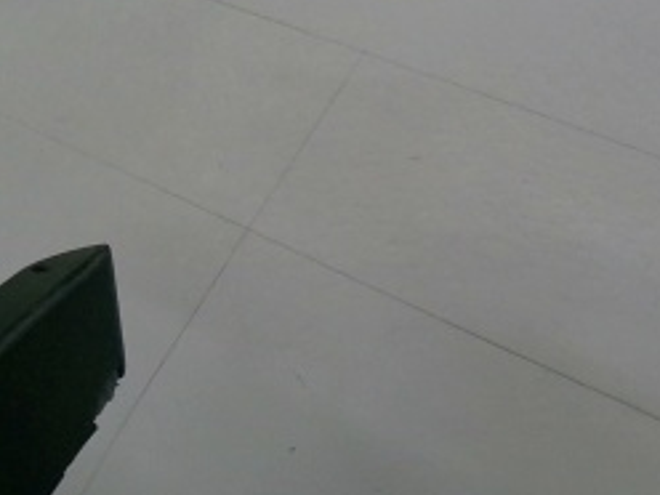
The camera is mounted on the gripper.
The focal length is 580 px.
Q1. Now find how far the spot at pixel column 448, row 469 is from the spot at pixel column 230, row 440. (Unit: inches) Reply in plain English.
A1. The estimated distance from the spot at pixel column 448, row 469 to the spot at pixel column 230, row 440 is 2.6 inches.

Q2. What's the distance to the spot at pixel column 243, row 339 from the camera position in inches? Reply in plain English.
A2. The range from the camera to the spot at pixel column 243, row 339 is 7.6 inches.

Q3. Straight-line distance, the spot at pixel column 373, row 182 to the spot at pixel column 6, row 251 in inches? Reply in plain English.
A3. The actual distance between the spot at pixel column 373, row 182 and the spot at pixel column 6, row 251 is close to 5.4 inches.

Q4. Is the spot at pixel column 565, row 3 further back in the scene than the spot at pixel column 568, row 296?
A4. Yes

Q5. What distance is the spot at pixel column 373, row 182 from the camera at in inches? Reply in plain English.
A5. Seen from the camera, the spot at pixel column 373, row 182 lies at a depth of 8.4 inches.

